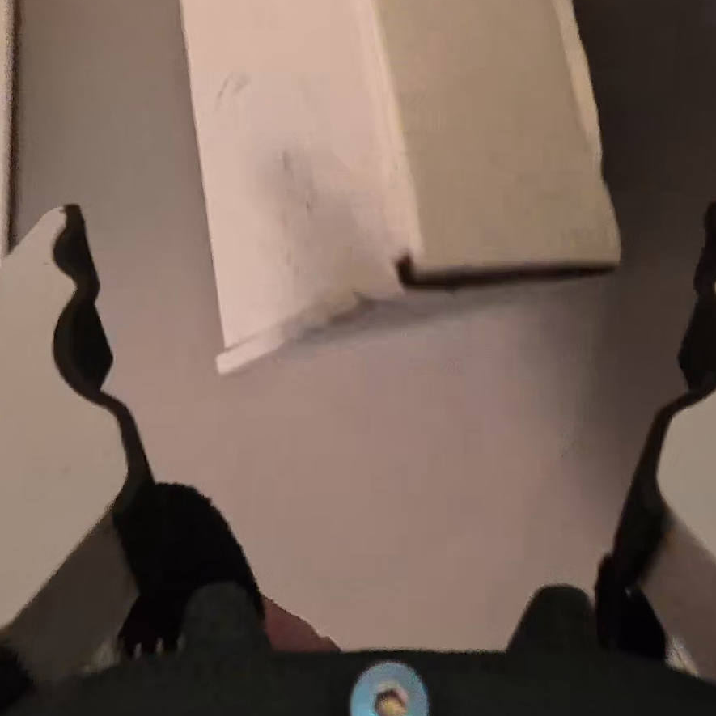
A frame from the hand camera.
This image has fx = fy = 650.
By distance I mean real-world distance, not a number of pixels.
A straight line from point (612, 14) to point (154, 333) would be 22.1 centimeters long.
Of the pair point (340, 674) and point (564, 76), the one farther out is point (564, 76).
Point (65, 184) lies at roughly 30.3 centimeters from the camera.
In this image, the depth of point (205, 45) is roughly 17.1 centimeters.
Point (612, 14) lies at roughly 18.3 centimeters from the camera.
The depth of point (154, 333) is 29.4 centimeters.
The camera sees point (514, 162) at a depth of 11.5 centimeters.
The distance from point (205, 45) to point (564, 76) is 10.1 centimeters.
